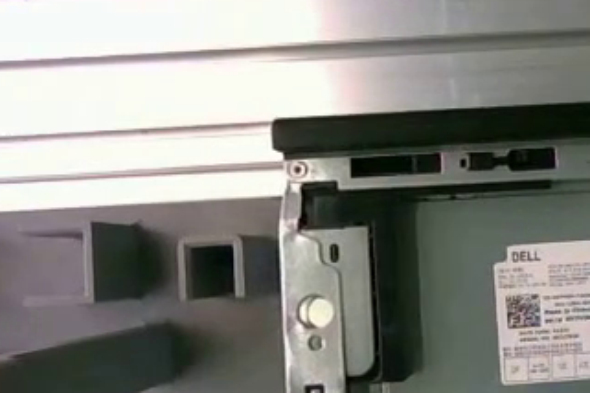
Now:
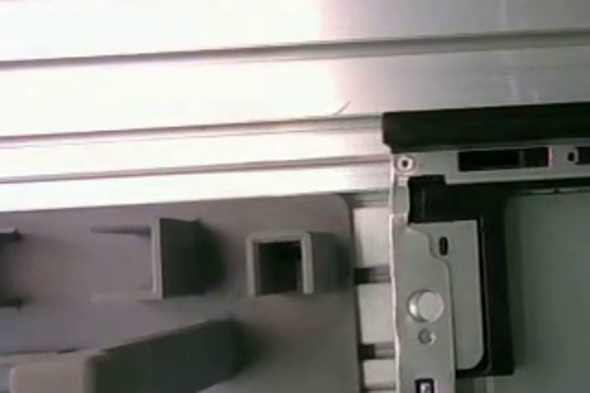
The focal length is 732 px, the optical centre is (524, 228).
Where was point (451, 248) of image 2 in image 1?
[341, 255]
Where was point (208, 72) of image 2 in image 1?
[148, 75]
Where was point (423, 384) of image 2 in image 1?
[313, 390]
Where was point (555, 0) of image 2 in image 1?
[496, 3]
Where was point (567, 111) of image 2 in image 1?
[459, 116]
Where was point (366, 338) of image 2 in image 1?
hidden
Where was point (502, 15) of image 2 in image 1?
[442, 18]
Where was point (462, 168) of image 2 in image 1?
[354, 174]
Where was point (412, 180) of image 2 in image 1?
[305, 187]
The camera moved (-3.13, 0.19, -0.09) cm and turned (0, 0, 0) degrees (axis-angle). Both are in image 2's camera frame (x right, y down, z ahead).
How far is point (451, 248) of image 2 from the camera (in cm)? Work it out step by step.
Match in image 1: (341, 255)
Lens distortion: small
With the camera's turn undone = (341, 255) rotated by (0, 0, 0) degrees = (341, 255)
Parallax in x = 341 − 451 = -110 px
Pixels from centre = 341 − 524 = -183 px
Depth = (focal length × move right − pixels from centre × move ahead) ÷ parallax = (732 × (-3.13) − (-183) × (-0.09)) ÷ (-110) = (-2291.16 − 16.47) ÷ (-110) = -2307.63 ÷ (-110) = 21.0 cm
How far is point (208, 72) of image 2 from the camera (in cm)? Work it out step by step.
Match in image 1: (148, 75)
Lens distortion: small
With the camera's turn undone = (148, 75) rotated by (0, 0, 0) degrees = (148, 75)
Parallax in x = 148 − 208 = -60 px
Pixels from centre = 148 − 524 = -376 px
Depth = (focal length × move right − pixels from centre × move ahead) ÷ parallax = (732 × (-3.13) − (-376) × (-0.09)) ÷ (-60) = (-2291.16 − 33.84) ÷ (-60) = -2325 ÷ (-60) = 38.8 cm
